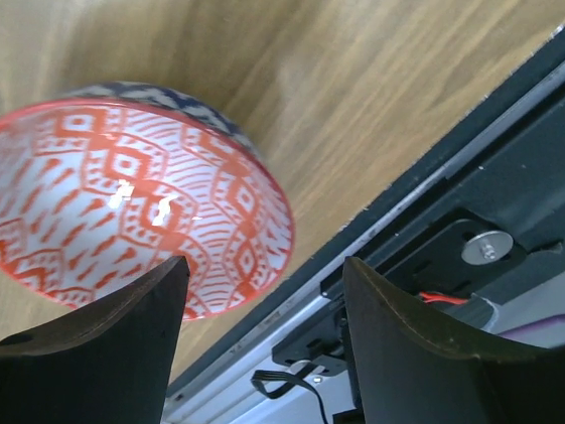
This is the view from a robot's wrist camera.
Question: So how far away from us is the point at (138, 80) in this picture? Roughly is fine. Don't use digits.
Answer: sixteen centimetres

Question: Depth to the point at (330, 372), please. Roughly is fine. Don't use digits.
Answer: thirty-five centimetres

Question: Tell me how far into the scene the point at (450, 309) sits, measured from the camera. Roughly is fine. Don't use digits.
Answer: twenty-nine centimetres

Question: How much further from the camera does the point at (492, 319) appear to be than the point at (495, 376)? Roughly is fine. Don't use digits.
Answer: twenty-six centimetres

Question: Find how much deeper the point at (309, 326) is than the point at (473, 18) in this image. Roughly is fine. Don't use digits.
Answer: fifteen centimetres

